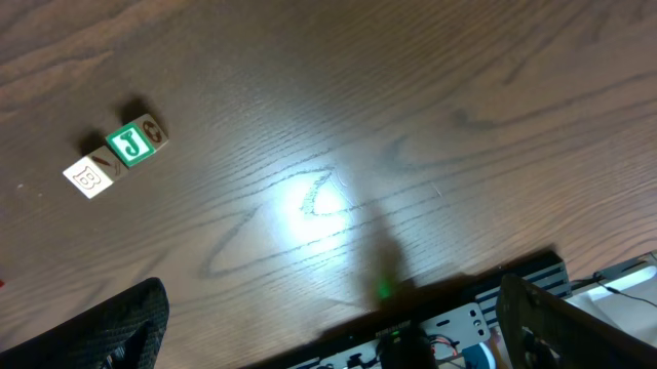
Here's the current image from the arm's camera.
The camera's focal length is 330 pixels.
is the Z-sided block at column 99, row 169 left of the jaws
yes
Determine whether the green block at column 128, row 142 is within 12 centimetres of the end-effector fingertips.
no
How far ahead along the tool axis is the Z-sided block at column 99, row 169 from the TCP? No need to be exact. Don't use digits.
nineteen centimetres
